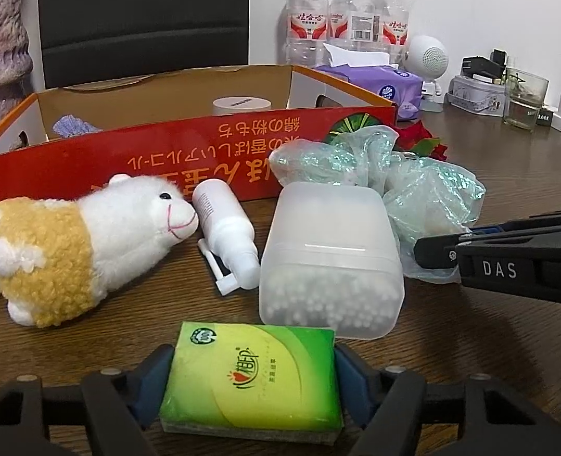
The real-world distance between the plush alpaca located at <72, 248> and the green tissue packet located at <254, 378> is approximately 10 centimeters.
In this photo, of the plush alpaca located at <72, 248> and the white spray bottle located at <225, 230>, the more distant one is the white spray bottle.
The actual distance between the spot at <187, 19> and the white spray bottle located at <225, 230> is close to 32 centimeters.
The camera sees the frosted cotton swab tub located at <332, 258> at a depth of 17 centimeters.
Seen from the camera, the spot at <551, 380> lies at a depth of 15 centimeters.
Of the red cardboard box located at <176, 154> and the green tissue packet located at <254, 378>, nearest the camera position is the green tissue packet.
